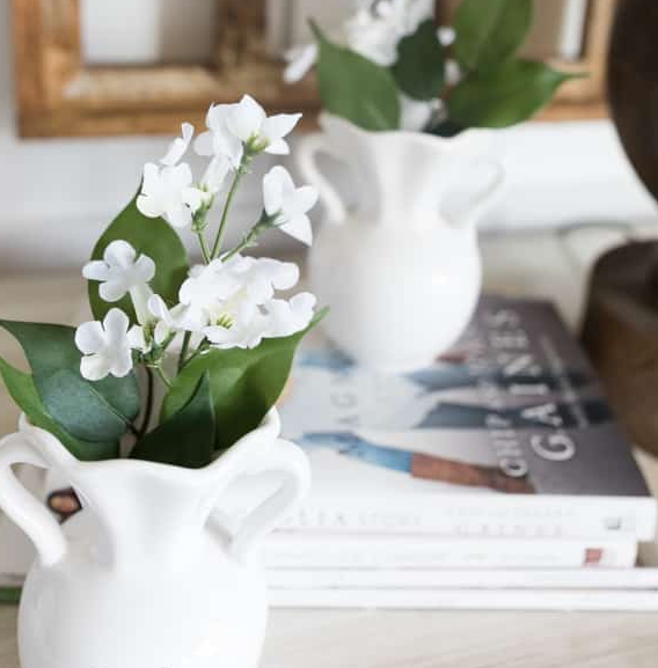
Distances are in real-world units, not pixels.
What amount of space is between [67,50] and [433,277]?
1.00 feet

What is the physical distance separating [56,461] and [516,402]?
1.05ft

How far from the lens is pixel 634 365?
0.70m

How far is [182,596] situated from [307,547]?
119mm

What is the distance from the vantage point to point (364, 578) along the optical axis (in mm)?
564

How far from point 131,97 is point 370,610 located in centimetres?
41

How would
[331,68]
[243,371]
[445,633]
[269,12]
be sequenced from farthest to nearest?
[269,12] > [331,68] > [445,633] > [243,371]

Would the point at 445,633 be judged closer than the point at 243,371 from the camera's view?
No

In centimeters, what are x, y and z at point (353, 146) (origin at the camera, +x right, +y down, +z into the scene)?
(1, -11, 66)

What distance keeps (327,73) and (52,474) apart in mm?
269

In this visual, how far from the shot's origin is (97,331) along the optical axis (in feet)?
1.35

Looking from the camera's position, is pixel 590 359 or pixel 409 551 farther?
pixel 590 359

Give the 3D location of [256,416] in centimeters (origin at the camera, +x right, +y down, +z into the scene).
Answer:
(-3, 3, 45)

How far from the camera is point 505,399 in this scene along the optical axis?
67cm

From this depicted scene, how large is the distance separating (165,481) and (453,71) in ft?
1.75

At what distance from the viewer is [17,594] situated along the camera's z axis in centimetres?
55

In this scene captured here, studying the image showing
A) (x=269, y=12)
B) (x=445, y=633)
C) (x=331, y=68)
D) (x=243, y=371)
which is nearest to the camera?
(x=243, y=371)

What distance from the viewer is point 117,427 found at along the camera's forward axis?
45 centimetres

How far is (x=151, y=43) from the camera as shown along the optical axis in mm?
828

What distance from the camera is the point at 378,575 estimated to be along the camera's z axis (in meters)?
0.56

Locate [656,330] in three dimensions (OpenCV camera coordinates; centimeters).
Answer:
(19, 0, 69)

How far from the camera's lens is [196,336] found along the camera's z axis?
1.56 ft

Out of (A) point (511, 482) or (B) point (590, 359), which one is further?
(B) point (590, 359)
